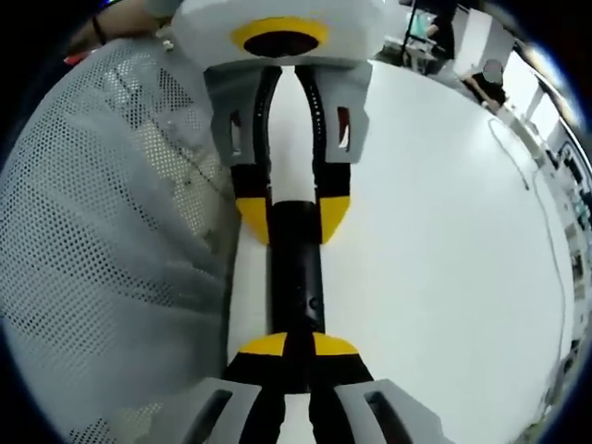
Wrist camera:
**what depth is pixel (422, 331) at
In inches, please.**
around 5.2 inches

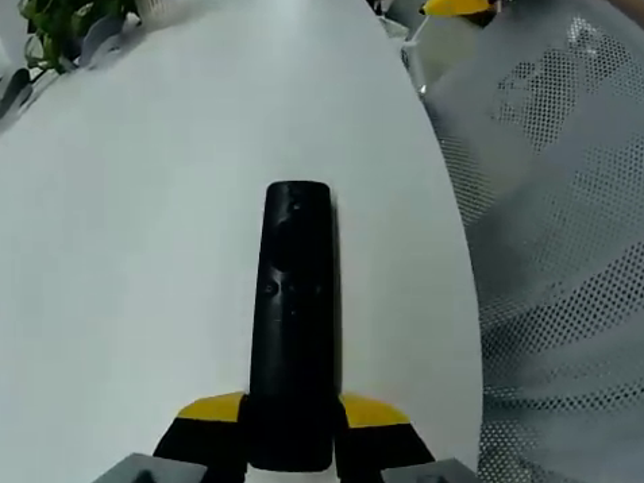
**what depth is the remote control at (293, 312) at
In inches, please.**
around 4.8 inches

